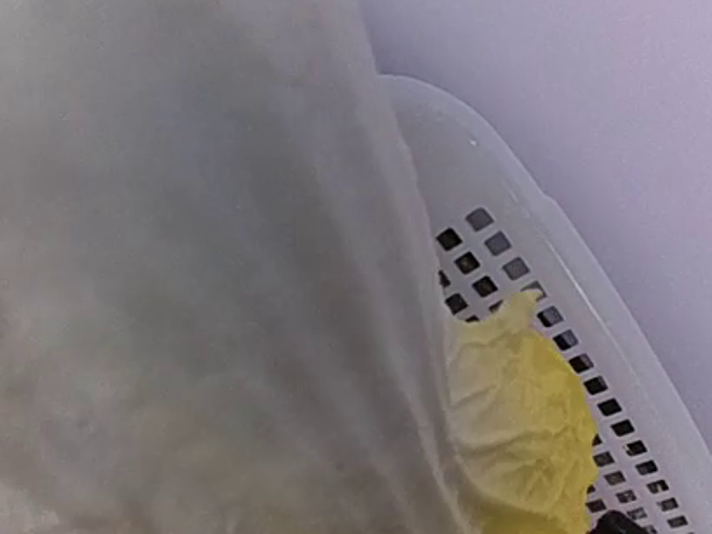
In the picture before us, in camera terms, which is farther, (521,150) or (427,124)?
(521,150)

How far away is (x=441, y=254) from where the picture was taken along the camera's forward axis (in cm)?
18.9

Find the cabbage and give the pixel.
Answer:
(140,268)

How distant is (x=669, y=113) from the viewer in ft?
0.80

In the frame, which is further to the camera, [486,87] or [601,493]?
[486,87]

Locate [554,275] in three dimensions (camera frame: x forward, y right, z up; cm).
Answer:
(18.1, 6.3, -0.3)

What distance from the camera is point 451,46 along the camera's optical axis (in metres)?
0.28

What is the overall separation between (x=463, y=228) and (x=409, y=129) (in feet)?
0.11

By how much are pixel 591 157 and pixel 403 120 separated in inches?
5.65

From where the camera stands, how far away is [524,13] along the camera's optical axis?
0.828 ft

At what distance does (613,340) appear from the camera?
0.18 meters

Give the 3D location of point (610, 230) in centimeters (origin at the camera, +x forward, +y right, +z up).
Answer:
(29.7, 13.5, 1.9)

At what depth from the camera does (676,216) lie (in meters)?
0.27

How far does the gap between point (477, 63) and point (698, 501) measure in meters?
0.22

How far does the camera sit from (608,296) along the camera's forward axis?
0.19 metres

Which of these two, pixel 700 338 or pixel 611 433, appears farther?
pixel 700 338

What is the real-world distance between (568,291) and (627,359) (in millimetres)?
32

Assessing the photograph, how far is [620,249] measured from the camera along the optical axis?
0.988 ft
